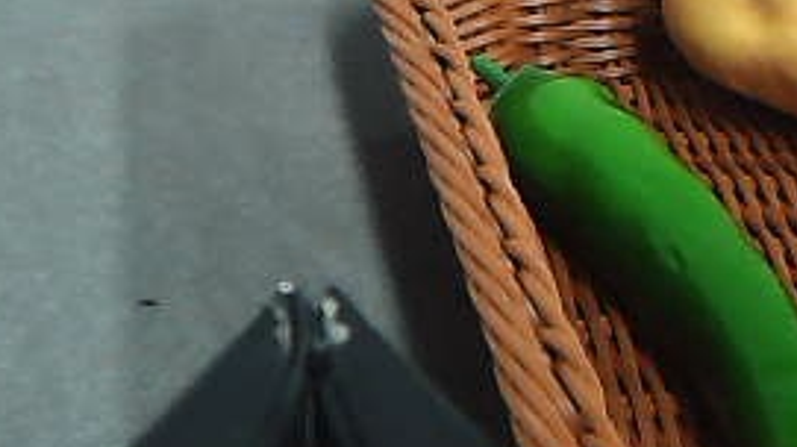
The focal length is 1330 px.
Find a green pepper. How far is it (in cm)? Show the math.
Position in the image: (598, 177)
Edges: (640, 333), (762, 256)
Size in pixels = √((762 - 640)² + (333 - 256)²) = 144 px
Physical size ≈ 3.1 cm
Depth = focal length × physical size / size in pixels = 1330 × 3.1 / 144 = 28.6 cm
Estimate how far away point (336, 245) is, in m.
0.325
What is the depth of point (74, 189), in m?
0.338
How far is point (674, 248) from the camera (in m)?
0.270
